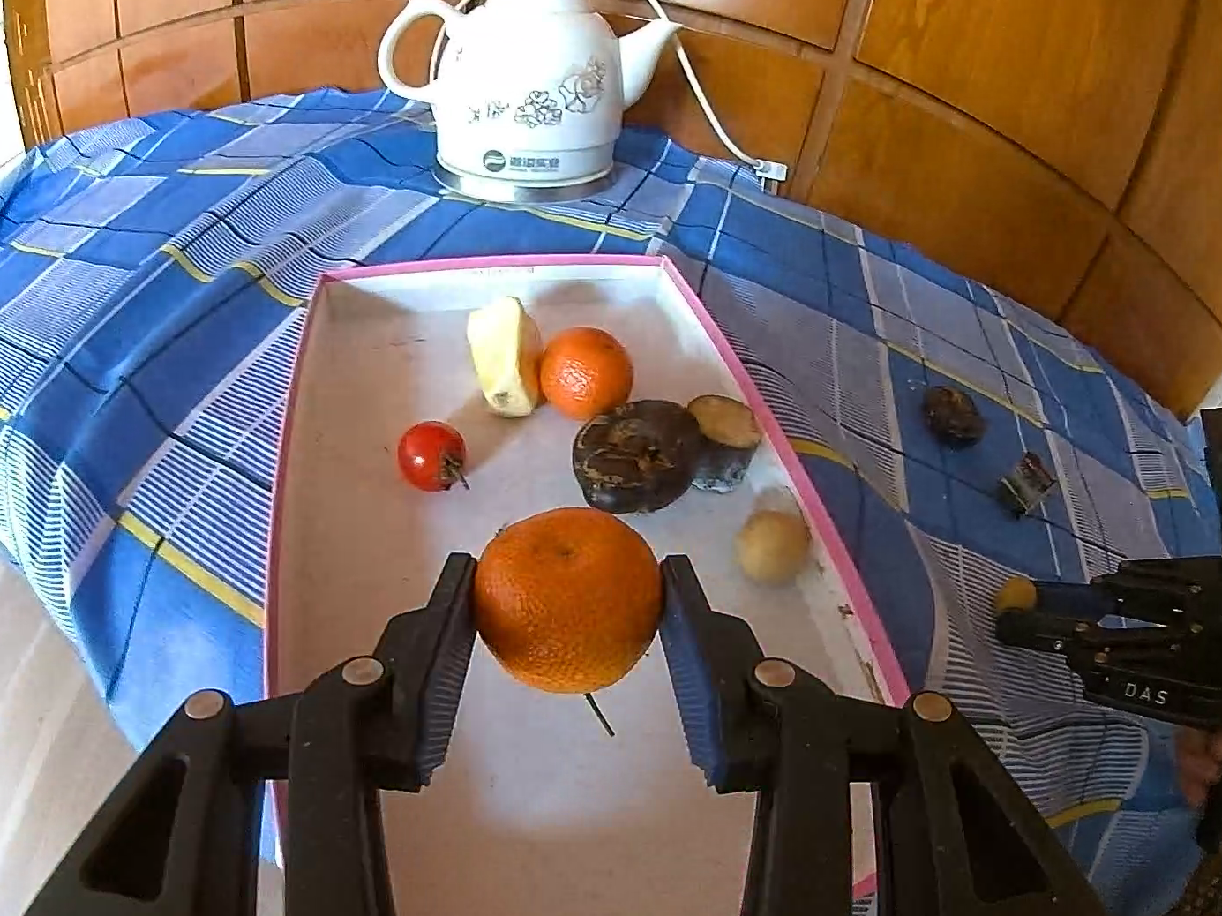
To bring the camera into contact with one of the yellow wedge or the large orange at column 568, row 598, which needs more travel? the yellow wedge
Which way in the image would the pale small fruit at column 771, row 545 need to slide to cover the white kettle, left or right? left
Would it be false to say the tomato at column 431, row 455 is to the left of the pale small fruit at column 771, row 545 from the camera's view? no
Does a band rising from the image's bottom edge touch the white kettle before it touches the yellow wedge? no
